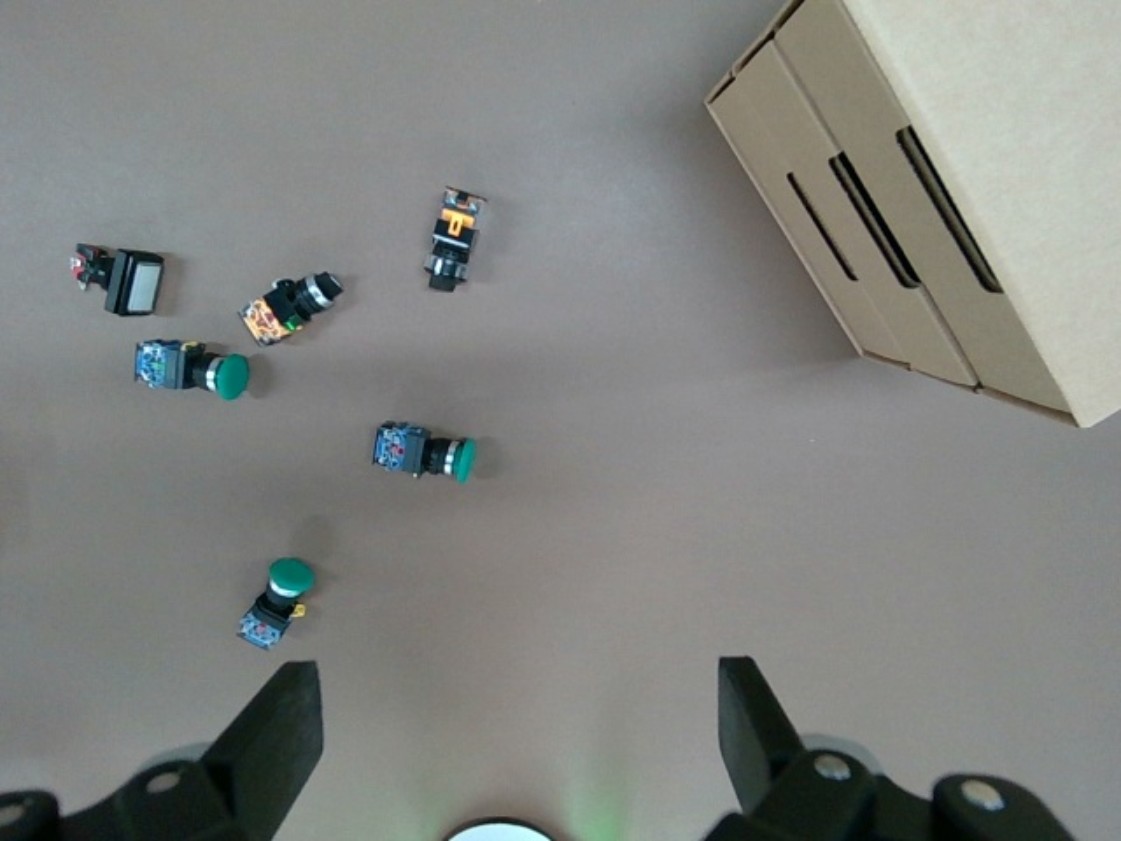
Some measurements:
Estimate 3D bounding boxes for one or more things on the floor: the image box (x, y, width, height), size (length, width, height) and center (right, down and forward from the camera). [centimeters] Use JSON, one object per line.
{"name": "blue robot with green top", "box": [373, 420, 103, 64], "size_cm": [8.1, 3.8, 3.0], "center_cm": [-11.1, 2.3, 56.5]}

